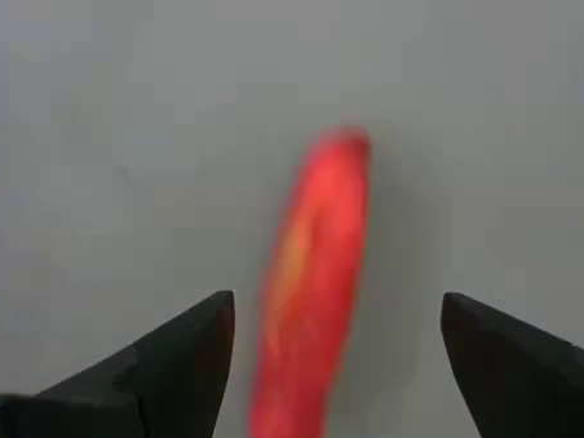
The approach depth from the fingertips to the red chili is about 33 mm.
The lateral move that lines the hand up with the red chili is 7 mm left.
